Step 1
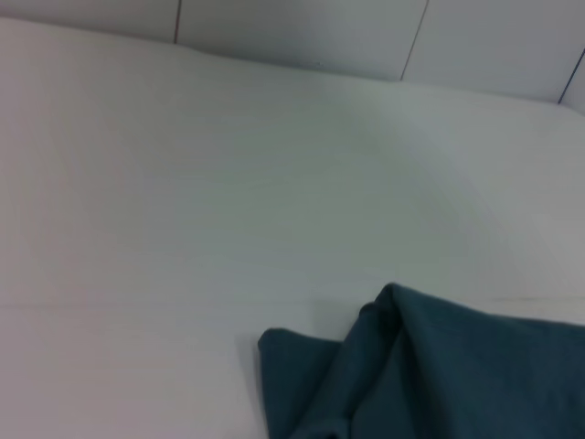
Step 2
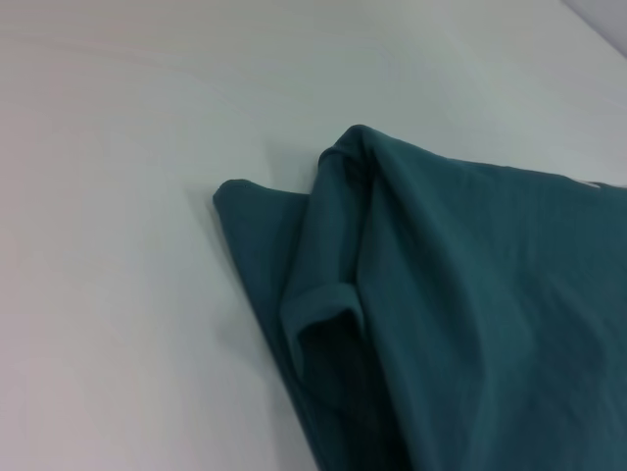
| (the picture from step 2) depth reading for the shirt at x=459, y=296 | 10.3 in |
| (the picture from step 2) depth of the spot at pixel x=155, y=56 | 14.5 in |
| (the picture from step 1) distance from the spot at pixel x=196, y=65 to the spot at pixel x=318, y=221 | 16.0 in |
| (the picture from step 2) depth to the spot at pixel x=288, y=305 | 9.6 in |
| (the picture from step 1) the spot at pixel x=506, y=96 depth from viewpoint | 42.1 in |
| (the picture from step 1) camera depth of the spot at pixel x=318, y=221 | 19.2 in |
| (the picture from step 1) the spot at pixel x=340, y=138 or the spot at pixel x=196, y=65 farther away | the spot at pixel x=196, y=65 |
